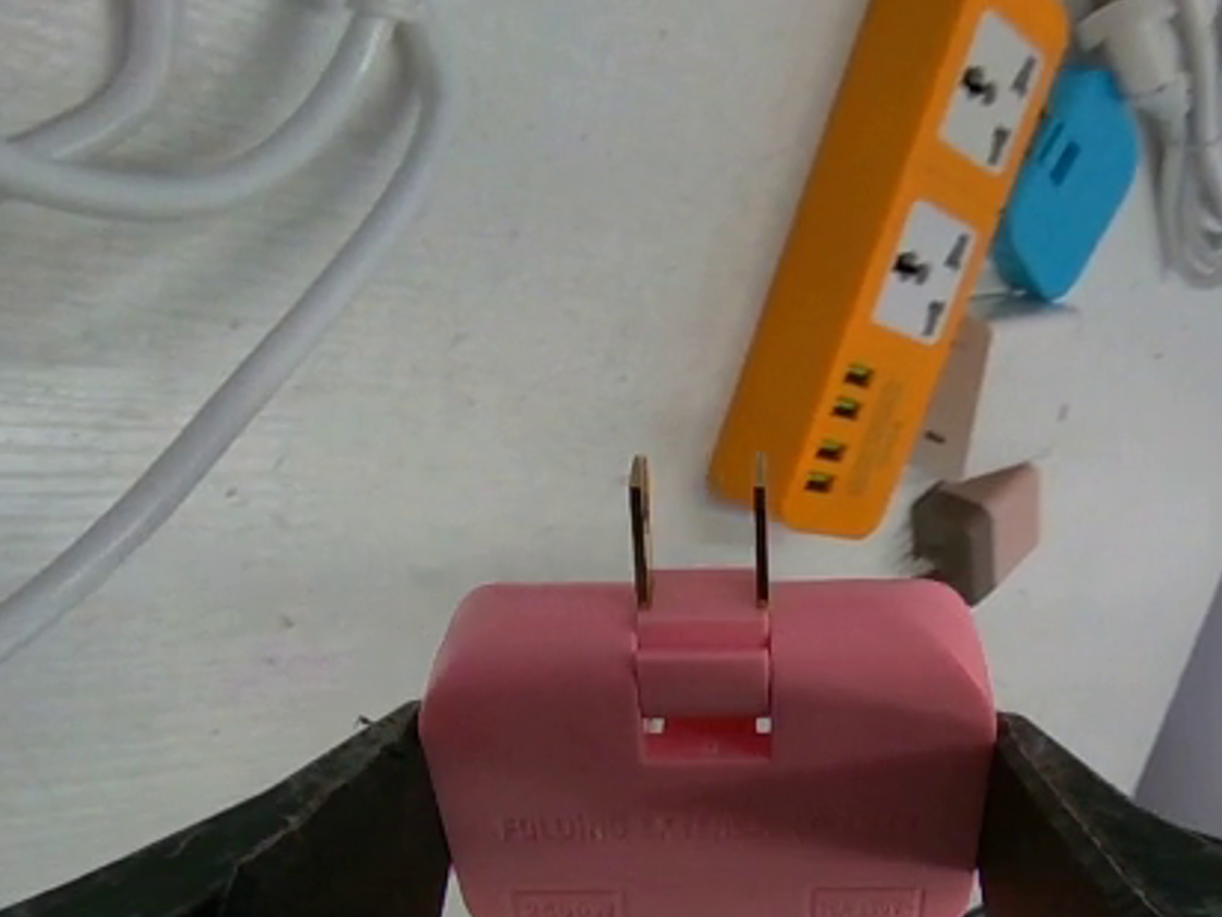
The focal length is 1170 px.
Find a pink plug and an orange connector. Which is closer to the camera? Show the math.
Pink plug: at (698, 764), depth ≈ 13.3 cm
Orange connector: at (962, 43), depth ≈ 29.4 cm
Compare the depths: 13.3 < 29.4
Closer: pink plug
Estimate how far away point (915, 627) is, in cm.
12.9
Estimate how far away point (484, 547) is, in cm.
29.0
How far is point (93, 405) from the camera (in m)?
0.212
